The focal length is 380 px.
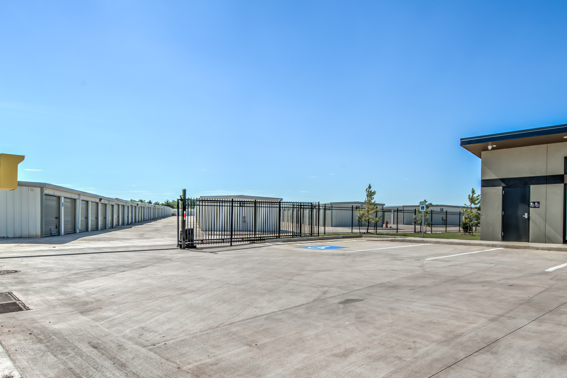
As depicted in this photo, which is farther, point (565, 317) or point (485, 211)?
point (485, 211)

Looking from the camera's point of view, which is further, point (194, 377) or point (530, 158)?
point (530, 158)

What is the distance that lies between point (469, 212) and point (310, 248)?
17963 millimetres

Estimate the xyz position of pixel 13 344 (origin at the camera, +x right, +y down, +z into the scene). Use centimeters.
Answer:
(-315, 184, 453)

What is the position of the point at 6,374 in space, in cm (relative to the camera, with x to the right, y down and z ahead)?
(-261, 177, 364)

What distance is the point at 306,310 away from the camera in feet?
19.4

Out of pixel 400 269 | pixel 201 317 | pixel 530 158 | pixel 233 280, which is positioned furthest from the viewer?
pixel 530 158

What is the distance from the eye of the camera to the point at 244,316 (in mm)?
5633

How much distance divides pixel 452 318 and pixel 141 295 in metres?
5.44

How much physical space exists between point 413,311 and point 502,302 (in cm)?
182

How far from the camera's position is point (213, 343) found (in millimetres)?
4495

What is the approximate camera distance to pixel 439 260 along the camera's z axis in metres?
12.2

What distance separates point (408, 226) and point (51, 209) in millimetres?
32595

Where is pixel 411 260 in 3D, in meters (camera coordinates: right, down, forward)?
(4.21, 2.38, 12.08)

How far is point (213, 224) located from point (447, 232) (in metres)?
19.7

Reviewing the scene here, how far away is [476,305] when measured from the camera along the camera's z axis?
236 inches

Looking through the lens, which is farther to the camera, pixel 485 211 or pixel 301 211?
pixel 301 211

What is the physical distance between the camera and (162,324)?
5.33 metres

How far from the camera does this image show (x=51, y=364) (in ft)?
13.0

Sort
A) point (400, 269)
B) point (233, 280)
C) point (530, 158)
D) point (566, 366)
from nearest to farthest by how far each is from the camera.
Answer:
point (566, 366)
point (233, 280)
point (400, 269)
point (530, 158)

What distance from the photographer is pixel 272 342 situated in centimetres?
446

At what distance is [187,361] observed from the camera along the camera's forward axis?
396 cm

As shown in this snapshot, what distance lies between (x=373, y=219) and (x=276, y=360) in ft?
86.0
